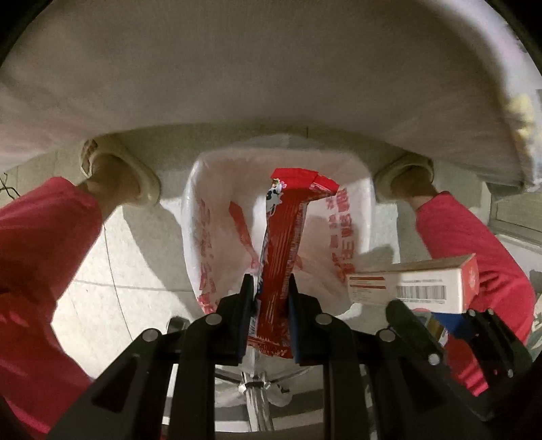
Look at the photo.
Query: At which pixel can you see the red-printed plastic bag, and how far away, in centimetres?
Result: (217, 210), 34.1 cm
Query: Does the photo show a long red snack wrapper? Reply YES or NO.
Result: YES
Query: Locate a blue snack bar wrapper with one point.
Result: I can't see the blue snack bar wrapper here.
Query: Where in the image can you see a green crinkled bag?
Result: I don't see any green crinkled bag in this image.
